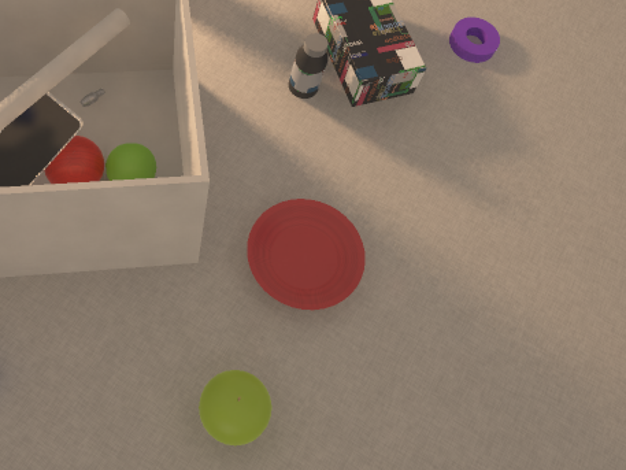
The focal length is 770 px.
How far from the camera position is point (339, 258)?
39.10 inches

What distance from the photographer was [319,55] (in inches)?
39.78

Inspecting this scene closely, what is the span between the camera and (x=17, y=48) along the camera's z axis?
3.158 ft

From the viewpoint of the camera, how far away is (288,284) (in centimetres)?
96.7

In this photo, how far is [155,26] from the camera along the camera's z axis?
973mm

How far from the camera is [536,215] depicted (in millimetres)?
1078

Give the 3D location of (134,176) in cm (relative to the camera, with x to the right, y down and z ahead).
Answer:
(-21.8, -7.2, 93.1)

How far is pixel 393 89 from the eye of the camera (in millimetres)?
1093

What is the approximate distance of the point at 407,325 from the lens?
3.216 ft

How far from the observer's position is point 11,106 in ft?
2.69
